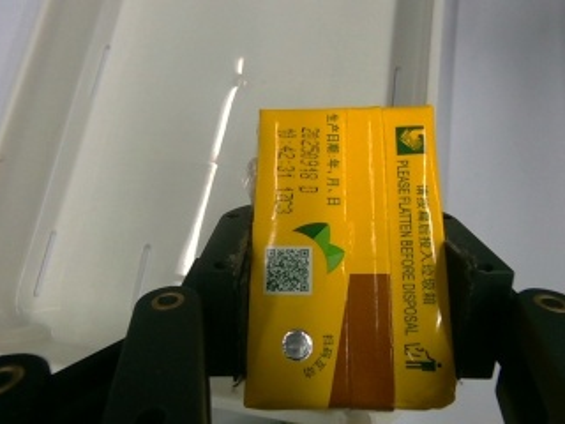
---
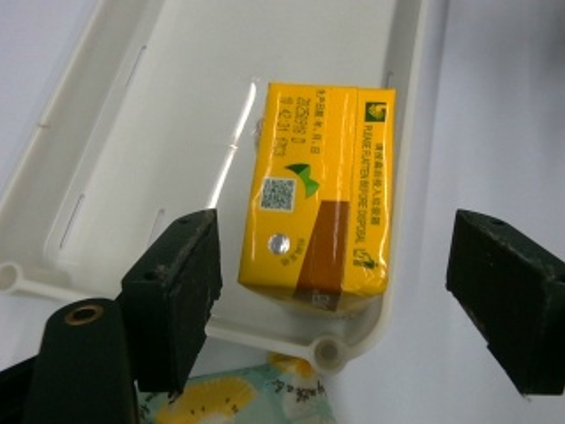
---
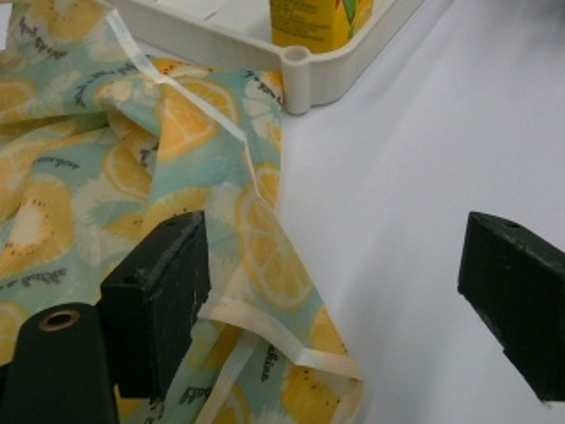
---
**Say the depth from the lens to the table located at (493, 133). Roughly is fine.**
213 mm

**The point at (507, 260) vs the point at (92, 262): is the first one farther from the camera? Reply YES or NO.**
NO

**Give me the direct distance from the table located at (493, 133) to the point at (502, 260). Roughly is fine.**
162 mm

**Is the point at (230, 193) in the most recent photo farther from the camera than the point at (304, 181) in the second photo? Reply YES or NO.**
YES

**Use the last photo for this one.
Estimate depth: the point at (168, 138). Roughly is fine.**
144 mm

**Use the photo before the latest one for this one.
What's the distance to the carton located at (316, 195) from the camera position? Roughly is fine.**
109 mm

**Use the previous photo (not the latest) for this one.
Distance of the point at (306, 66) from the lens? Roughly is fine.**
254 mm

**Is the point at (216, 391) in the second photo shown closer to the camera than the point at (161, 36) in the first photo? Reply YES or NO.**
YES

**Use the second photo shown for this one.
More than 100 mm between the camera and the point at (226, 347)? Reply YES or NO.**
YES

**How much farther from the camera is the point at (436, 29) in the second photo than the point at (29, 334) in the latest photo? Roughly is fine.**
186 mm

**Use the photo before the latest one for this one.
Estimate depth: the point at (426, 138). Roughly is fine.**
224 mm

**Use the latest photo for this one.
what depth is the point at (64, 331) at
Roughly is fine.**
63 mm

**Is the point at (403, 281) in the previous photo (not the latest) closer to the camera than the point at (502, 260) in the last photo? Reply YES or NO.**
NO

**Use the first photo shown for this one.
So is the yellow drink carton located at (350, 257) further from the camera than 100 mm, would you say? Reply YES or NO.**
NO

